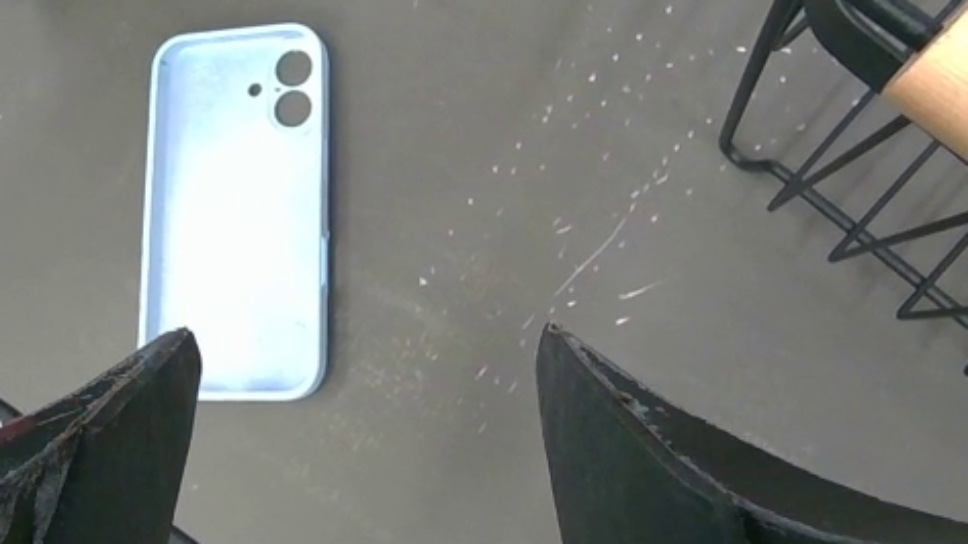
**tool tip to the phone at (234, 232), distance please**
0.190 meters in a straight line.

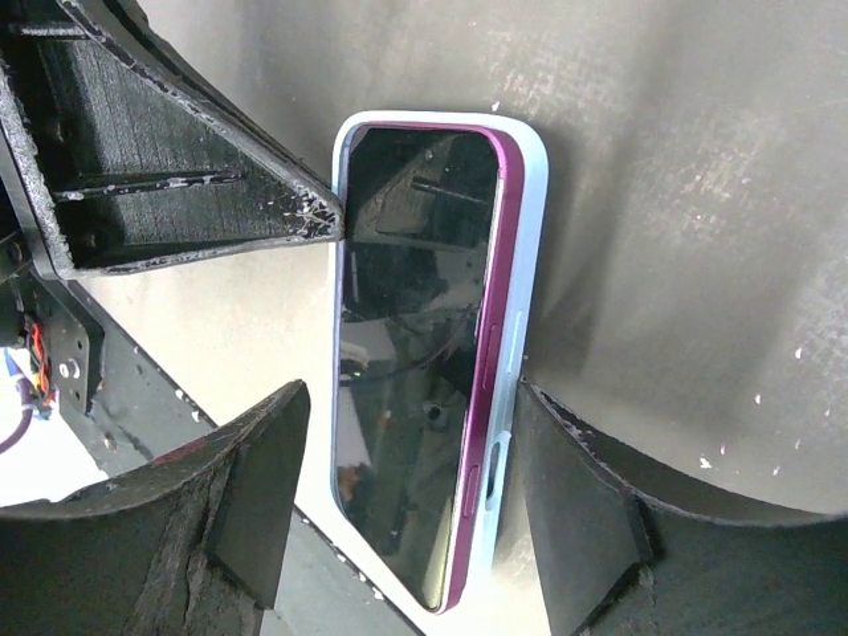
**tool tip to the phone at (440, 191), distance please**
0.057 meters in a straight line.

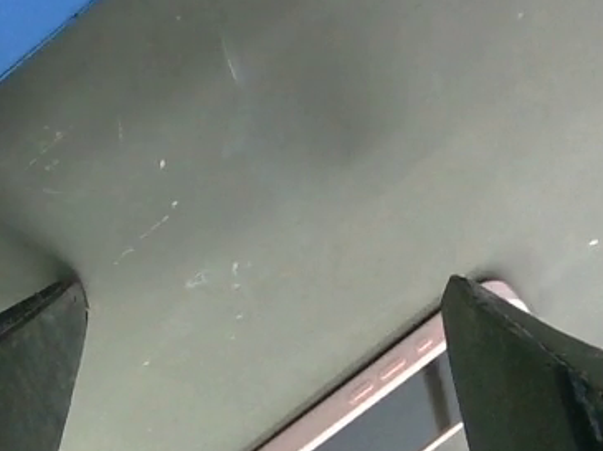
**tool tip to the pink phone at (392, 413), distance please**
0.120 meters in a straight line.

